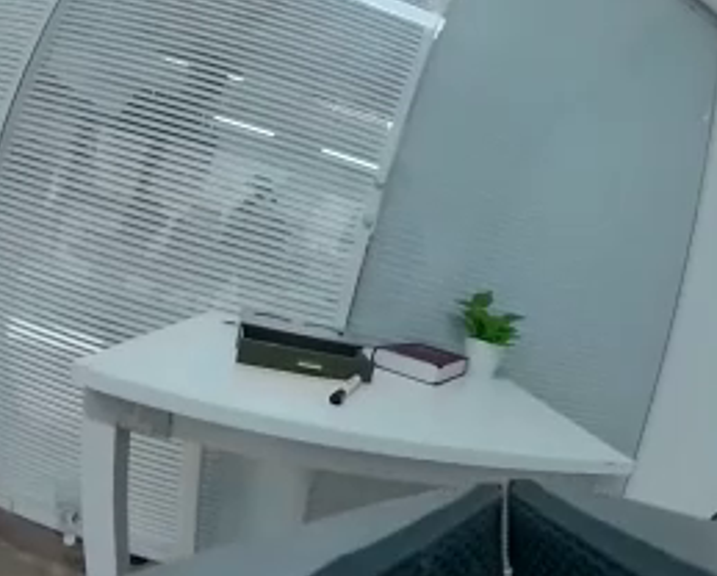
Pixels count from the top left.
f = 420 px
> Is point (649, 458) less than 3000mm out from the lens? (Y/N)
Y
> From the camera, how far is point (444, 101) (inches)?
about 43.3in
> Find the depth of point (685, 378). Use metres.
about 1.075m
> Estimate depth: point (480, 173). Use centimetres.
about 111.1cm
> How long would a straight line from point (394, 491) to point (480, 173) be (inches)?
about 36.9in
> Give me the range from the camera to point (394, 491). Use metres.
about 1.133m
